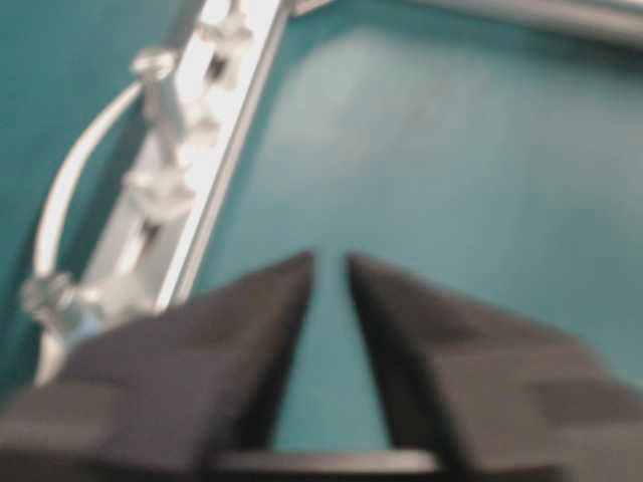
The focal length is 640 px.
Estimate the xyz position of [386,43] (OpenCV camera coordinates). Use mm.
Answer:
(38, -97, 320)

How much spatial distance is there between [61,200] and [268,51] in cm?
11.4

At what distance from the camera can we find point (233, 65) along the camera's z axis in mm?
266

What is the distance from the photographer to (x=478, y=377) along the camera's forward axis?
0.08 metres

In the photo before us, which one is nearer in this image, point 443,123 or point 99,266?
point 99,266

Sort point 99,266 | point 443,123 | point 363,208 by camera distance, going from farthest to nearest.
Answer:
point 443,123 → point 363,208 → point 99,266

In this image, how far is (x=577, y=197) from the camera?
28.1 cm

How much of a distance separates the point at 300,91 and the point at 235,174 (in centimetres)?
5.5

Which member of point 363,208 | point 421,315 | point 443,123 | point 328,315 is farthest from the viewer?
point 443,123

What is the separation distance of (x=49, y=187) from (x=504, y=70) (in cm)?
22.0

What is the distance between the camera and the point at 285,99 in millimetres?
300

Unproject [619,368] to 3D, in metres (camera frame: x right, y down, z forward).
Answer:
(0.119, 0.051, 0.245)

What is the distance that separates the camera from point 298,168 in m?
0.28

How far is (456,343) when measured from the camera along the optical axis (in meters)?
0.09

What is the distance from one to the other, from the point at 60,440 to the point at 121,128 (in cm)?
23.8

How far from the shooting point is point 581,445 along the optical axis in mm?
69

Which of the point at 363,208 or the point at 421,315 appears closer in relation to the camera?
the point at 421,315

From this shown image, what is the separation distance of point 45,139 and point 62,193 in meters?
0.04

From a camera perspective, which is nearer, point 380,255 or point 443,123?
point 380,255

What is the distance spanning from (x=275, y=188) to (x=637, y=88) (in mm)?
187

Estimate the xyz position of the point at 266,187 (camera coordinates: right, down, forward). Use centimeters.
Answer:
(-1.9, -2.2, 27.7)

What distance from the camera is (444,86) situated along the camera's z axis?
0.31 meters

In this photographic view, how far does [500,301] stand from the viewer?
0.841ft
